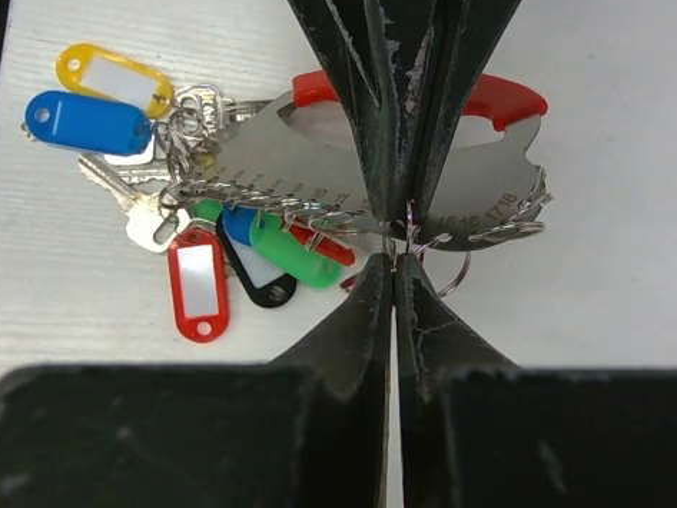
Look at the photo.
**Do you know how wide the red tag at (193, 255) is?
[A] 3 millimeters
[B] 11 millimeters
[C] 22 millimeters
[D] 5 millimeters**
C

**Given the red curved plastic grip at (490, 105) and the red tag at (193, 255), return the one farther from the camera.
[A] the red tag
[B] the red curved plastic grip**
A

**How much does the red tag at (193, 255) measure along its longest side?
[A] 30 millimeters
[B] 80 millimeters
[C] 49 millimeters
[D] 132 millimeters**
C

